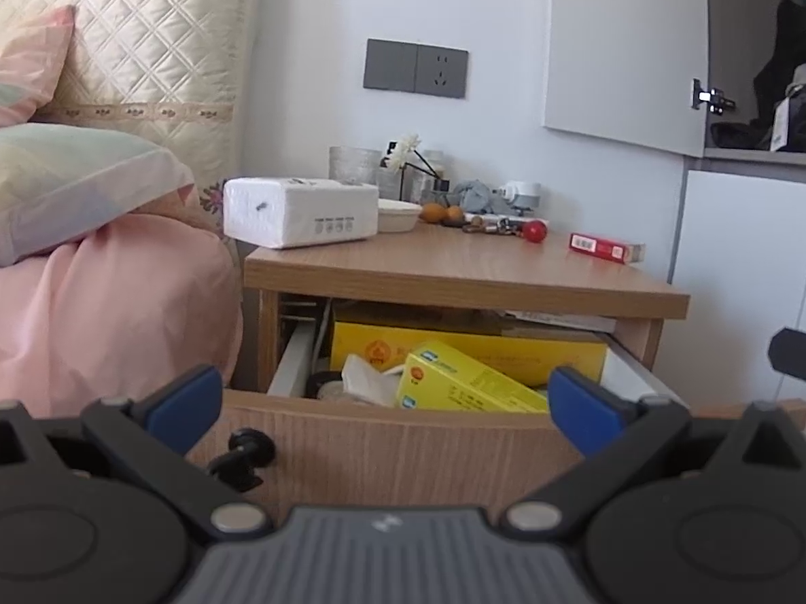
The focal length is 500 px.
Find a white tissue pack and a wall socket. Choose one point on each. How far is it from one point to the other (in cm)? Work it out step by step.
White tissue pack: pixel (267, 212), depth: about 42.9 cm
Wall socket: pixel (392, 65), depth: about 79.7 cm
Difference in the image plane: about 29.6 cm
Depth difference = 79.7 - 42.9 = 36.8 cm
Distance = sqrt(difference in the image plane^2 + depth difference^2) = sqrt(29.6^2 + 36.8^2) = 47.2 cm
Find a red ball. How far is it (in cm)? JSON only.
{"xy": [535, 231], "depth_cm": 63.2}
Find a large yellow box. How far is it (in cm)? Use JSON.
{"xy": [380, 332], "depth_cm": 43.0}
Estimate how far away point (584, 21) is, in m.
0.777
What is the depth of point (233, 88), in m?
0.686
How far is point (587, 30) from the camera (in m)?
0.780
